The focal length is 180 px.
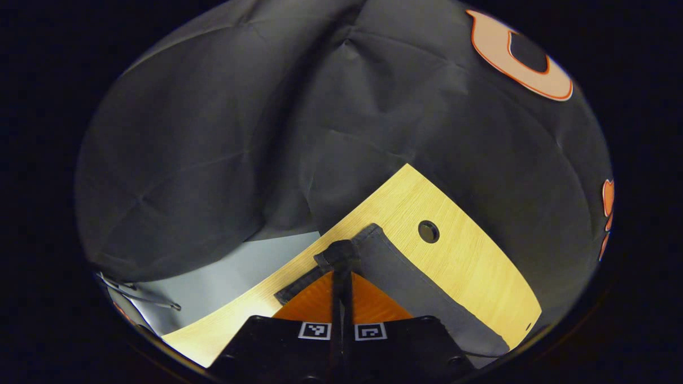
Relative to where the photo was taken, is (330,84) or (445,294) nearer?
(445,294)

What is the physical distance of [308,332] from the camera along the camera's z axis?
0.060 meters

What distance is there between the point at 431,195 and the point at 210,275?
1.179 metres

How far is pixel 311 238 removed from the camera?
0.993 m

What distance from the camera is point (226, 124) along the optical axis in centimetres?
33.6

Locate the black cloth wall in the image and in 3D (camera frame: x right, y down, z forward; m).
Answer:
(320,103), at (-0.056, -0.274, 0.435)

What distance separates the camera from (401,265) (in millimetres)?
273

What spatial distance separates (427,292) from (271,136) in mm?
553

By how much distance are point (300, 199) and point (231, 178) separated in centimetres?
34.8

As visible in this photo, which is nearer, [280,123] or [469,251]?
[469,251]

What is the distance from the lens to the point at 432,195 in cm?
39.4

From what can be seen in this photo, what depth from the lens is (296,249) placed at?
0.933 metres

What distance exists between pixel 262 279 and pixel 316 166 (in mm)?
744

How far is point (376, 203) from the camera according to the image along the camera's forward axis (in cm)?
34.1

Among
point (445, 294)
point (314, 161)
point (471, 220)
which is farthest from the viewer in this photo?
point (314, 161)

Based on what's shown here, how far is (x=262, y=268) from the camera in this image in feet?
2.743

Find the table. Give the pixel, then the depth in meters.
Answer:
[478,261], 0.307 meters

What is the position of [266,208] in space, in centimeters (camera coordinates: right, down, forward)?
(-32.3, 8.1, 72.9)

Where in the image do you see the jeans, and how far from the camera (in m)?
[421, 285], 0.258 m

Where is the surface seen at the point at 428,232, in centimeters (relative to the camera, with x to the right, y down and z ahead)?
(17.8, 9.1, 32.9)
